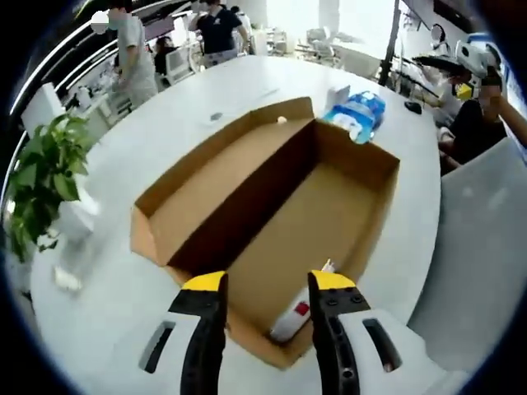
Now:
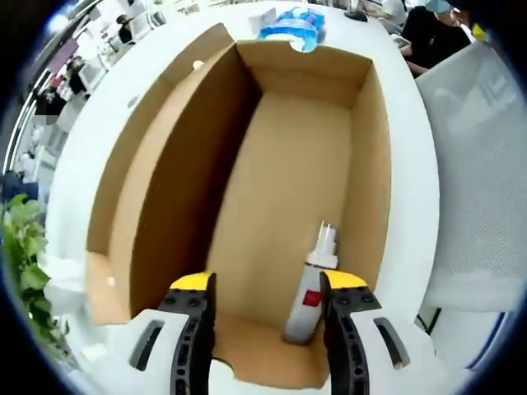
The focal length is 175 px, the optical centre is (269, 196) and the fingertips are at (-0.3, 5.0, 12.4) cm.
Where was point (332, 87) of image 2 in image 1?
[368, 173]
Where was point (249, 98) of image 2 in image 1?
[308, 162]
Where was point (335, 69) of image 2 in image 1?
[373, 161]
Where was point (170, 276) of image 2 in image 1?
[203, 261]
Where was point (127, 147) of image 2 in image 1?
[200, 157]
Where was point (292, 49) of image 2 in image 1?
[349, 138]
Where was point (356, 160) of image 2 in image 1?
[366, 228]
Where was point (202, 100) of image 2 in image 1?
[282, 154]
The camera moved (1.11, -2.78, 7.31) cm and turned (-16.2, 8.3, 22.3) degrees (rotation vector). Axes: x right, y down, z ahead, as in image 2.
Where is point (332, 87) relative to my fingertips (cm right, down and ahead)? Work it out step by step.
In image 1: (368, 173)
Lens distortion: too large to triangulate
Depth ~ 17.2 cm
Right of the camera ~ 7.6 cm
Down from the camera ~ -13.1 cm
Offset = (right, down, depth) - fingertips = (7.6, -13.1, 17.2) - (-0.3, 5.0, 12.4) = (7.9, -18.1, 4.8) cm
Between the fingers? no
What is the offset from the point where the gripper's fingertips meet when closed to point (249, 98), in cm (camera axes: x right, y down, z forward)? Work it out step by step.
In image 1: (308, 162)
Lens distortion: too large to triangulate
Depth ~ 20.9 cm
Right of the camera ~ -2.6 cm
Down from the camera ~ -13.2 cm
Offset = (right, down, depth) - fingertips = (-2.6, -13.2, 20.9) - (-0.3, 5.0, 12.4) = (-2.3, -18.2, 8.5) cm
Between the fingers? no
